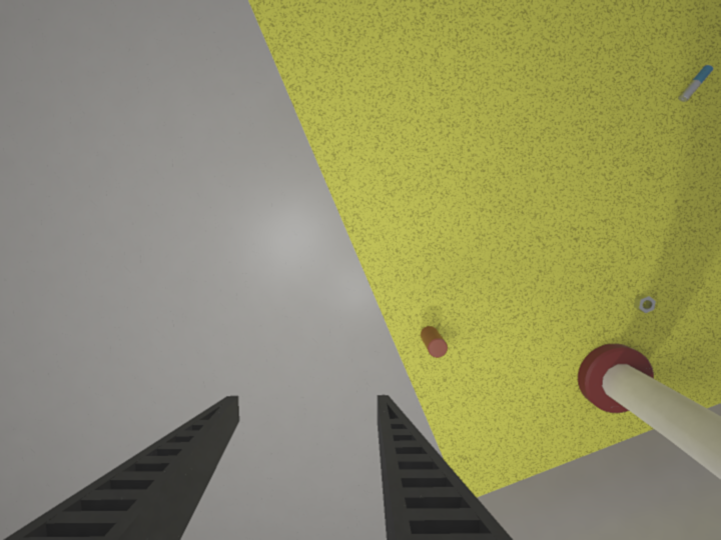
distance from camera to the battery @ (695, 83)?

17.4 inches

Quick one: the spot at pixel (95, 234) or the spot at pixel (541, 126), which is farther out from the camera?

The spot at pixel (95, 234)

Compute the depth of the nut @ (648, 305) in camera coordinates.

19.0 inches

